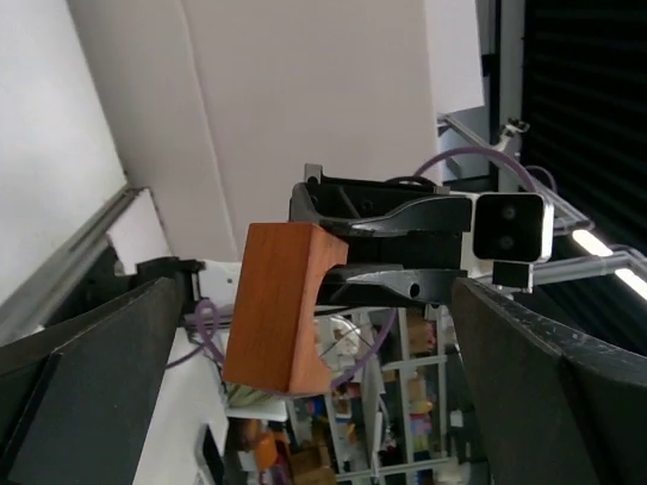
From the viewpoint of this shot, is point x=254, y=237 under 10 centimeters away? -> No.
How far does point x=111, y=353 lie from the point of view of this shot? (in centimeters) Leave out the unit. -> 10.4
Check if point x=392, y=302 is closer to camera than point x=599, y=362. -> No.
